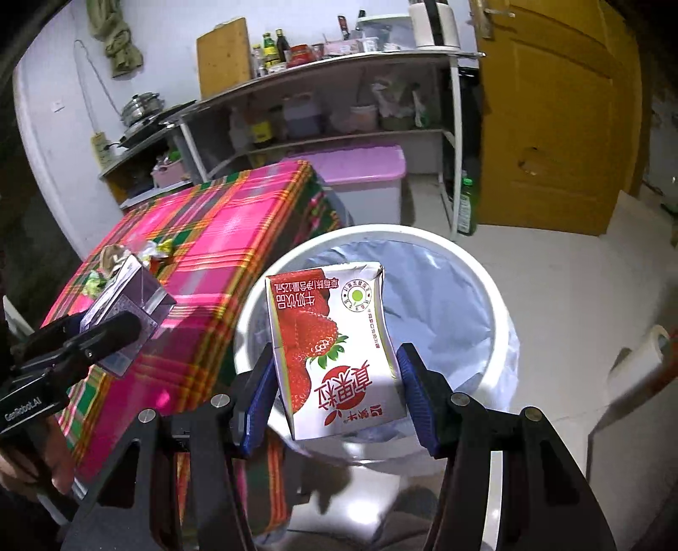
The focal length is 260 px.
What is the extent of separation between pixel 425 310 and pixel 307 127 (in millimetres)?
1038

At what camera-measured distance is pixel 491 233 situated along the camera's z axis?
0.966 meters

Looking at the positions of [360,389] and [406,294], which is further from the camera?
[406,294]

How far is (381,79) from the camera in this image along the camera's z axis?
71.8 centimetres

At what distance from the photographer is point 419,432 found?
0.253 ft

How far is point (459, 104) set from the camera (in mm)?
586

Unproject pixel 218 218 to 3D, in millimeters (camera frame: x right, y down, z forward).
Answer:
(-178, -99, 351)

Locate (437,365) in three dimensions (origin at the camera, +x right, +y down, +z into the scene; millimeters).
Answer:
(111, 90, 265)

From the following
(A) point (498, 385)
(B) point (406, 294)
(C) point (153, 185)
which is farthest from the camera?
(C) point (153, 185)

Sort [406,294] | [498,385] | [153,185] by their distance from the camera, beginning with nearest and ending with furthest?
1. [498,385]
2. [406,294]
3. [153,185]

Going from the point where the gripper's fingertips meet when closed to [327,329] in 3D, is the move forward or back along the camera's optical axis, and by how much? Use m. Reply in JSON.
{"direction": "back", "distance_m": 0.023}

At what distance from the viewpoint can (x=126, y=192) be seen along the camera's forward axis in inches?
43.25

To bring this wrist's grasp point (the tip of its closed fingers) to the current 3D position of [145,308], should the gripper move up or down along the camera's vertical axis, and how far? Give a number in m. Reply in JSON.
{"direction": "up", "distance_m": 0.022}

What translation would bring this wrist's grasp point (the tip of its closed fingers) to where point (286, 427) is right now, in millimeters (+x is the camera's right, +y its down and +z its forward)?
(-38, 65, 33)

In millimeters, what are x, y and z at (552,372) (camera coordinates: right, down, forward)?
(624, 255, 532)

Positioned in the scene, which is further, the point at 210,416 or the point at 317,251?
the point at 317,251

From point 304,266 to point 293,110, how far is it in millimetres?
1000

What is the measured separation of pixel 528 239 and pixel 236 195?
3.682ft

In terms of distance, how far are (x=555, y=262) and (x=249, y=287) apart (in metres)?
1.123

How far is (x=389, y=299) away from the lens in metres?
0.337

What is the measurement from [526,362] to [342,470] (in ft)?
1.897

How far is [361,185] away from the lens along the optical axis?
809 millimetres

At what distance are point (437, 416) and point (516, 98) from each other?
3.469ft

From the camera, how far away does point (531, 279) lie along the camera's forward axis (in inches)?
30.23

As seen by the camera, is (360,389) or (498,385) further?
(498,385)

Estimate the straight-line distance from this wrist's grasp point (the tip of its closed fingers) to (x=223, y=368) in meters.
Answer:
0.128

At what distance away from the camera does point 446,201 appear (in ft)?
3.545
